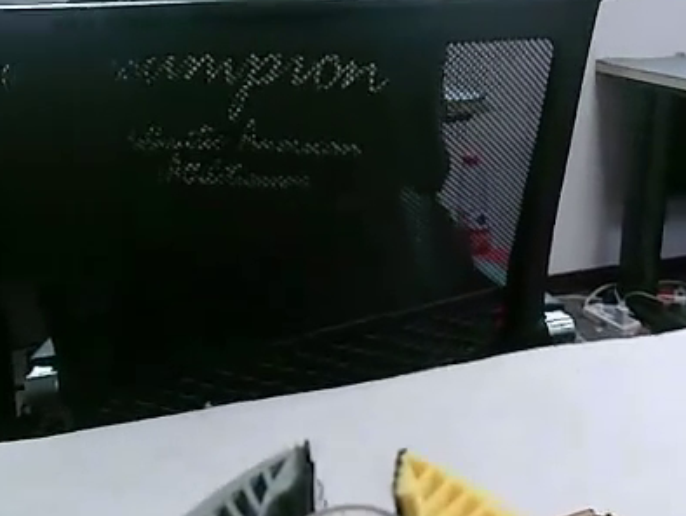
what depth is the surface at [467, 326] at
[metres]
0.713 m
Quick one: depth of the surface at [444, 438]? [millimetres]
412 mm
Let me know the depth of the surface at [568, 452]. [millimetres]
388 mm
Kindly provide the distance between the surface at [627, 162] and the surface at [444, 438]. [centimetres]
213.3 cm
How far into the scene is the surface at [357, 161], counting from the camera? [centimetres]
61.5 cm
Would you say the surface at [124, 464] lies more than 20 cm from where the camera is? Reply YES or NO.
YES
